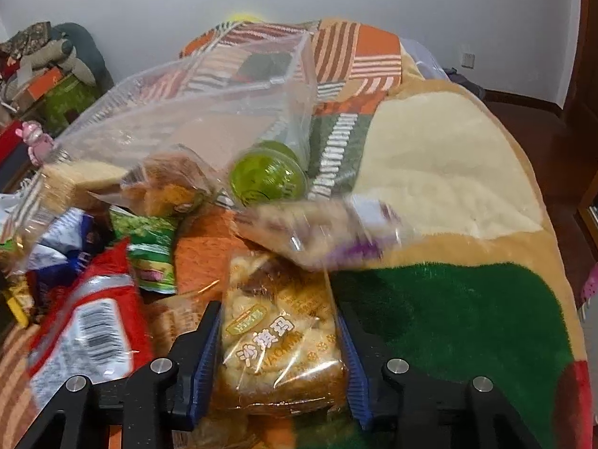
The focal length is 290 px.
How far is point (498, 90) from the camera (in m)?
1.305
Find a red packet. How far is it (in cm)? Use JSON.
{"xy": [91, 333], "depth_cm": 10.7}
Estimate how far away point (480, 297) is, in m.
0.129
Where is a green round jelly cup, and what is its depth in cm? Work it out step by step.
Position in the image: (269, 176)
Edges: (228, 178), (301, 167)
Size in the image = sqrt((301 - 228)^2 + (178 - 167)^2) = 74 px
Actual size: about 5.2 cm
Depth = focal length * actual size / size in the image = 290 * 5.2 / 74 = 20.4 cm
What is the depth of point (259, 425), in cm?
10.9
